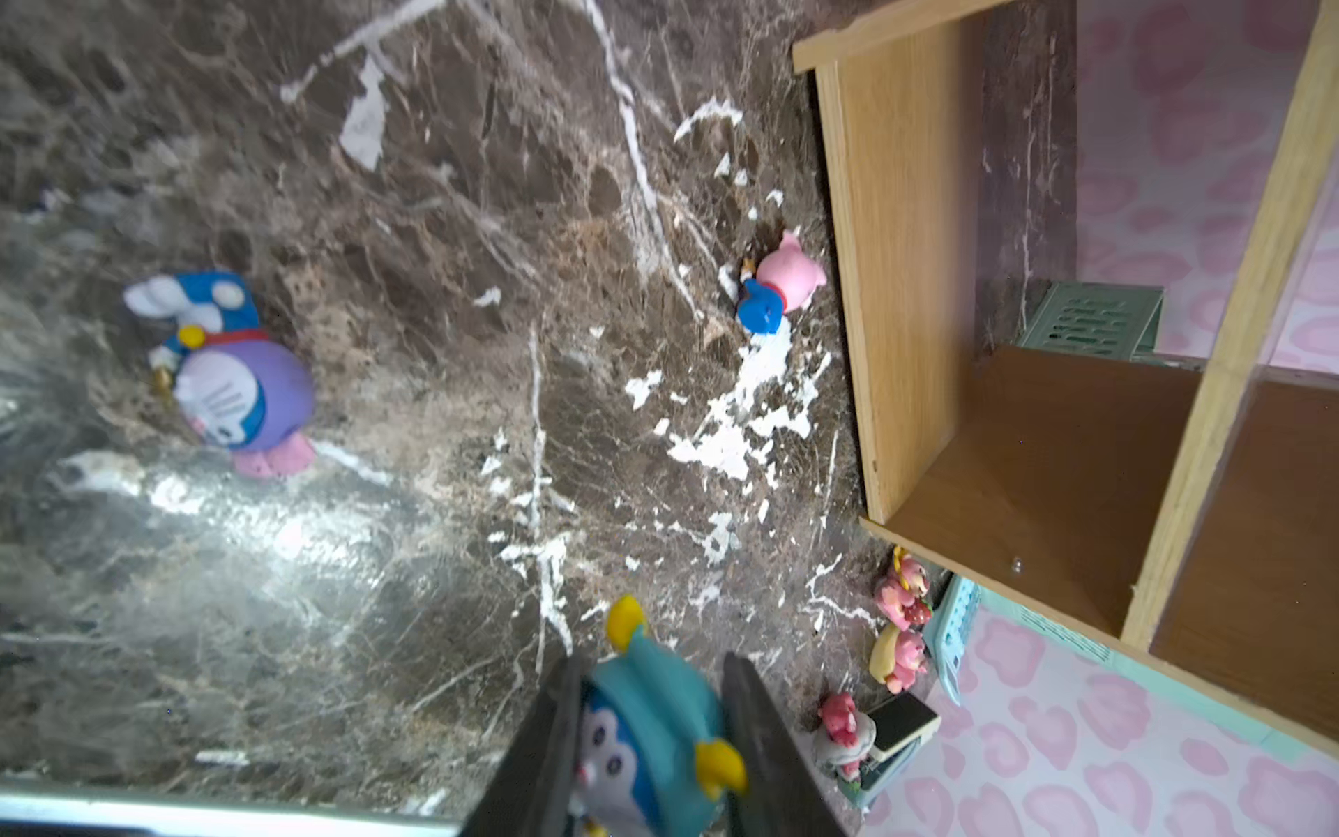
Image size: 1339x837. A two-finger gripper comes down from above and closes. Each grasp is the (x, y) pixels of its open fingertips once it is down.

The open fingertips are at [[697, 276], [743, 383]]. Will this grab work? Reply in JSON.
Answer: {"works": false, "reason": "misses"}

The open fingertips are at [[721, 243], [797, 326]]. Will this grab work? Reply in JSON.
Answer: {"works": true}

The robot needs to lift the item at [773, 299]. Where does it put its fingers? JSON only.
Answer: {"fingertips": [[741, 228], [783, 336]]}

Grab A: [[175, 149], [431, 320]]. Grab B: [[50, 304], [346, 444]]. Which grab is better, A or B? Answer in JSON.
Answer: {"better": "B", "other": "misses"}

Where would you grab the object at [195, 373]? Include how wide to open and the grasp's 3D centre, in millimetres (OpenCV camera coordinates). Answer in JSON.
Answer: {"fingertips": [[126, 424], [331, 326]], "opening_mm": 52, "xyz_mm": [-116, -12, 130]}

